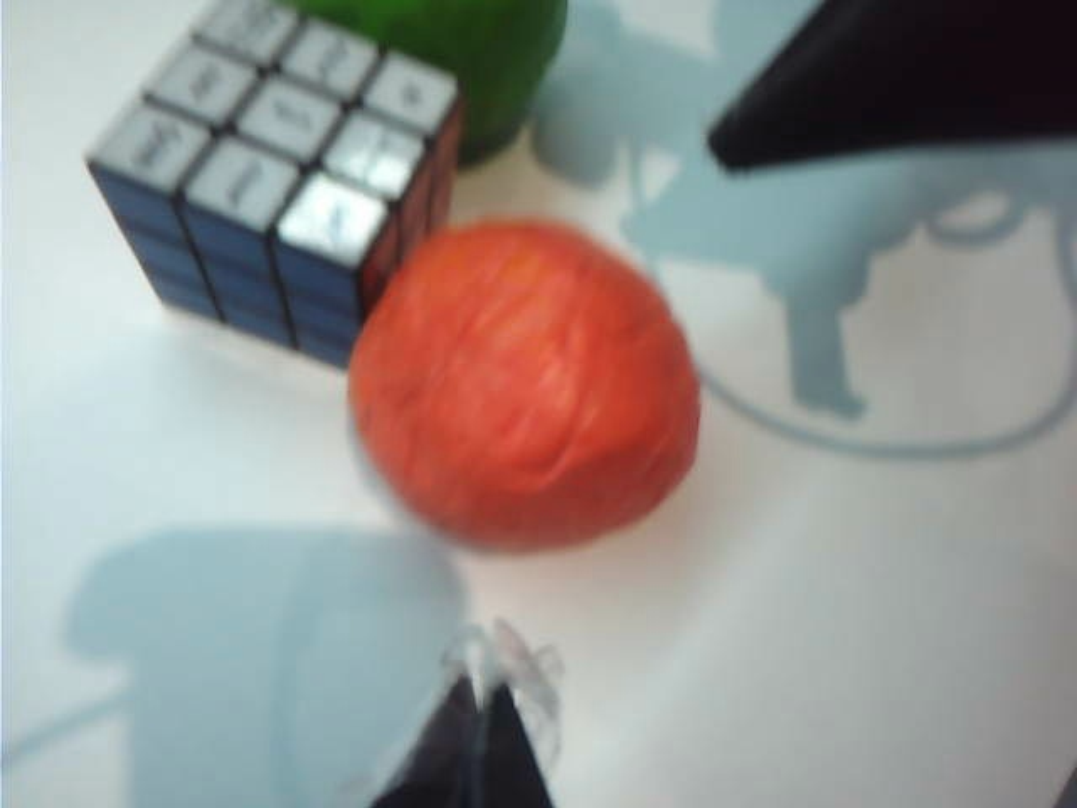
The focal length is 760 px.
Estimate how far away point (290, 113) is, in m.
0.157
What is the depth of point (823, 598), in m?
0.201
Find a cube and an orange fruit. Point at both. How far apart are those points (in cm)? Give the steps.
Cube: at (278, 167), depth: about 15.1 cm
Orange fruit: at (525, 386), depth: about 13.7 cm
Gap in the image plane: about 6.6 cm
Depth gap = 15.1 - 13.7 = 1.4 cm
Total distance = sqrt(gap in the image plane^2 + depth gap^2) = sqrt(6.6^2 + 1.4^2) = 6.7 cm
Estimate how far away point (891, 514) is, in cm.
21.4
